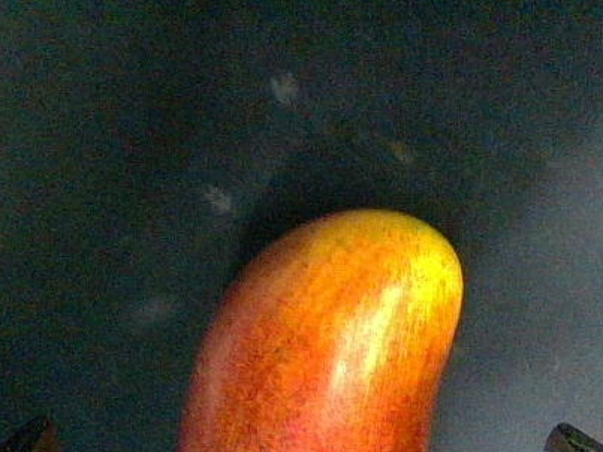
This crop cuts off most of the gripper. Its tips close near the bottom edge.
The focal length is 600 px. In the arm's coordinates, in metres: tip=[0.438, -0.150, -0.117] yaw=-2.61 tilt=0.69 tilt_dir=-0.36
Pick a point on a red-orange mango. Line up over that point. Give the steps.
Red-orange mango: pixel (310, 428)
Spot straight below the gripper: (344, 417)
Error right in the picture ≈ -0.006 m
Error up in the picture ≈ -0.003 m
Picture right, in the arm's axes = (cos(yaw), sin(yaw)) = (cos(-2.61), sin(-2.61)) = (-0.862, -0.507)
Picture up, in the arm's axes = (-sin(yaw), cos(yaw)) = (0.507, -0.862)
Move = error right × picture right + error up × picture up = -0.006 × (-0.862, -0.507) + (-0.003) × (0.507, -0.862) = (0.004, 0.006) m
New position = tip + move = (0.438, -0.150) + (0.004, 0.006) = (0.442, -0.144) m
Length of the move = √(0.004² + 0.006²) = 0.007 m
Lined up already (within 0.02 m)? 0.007 < 0.02, so yes
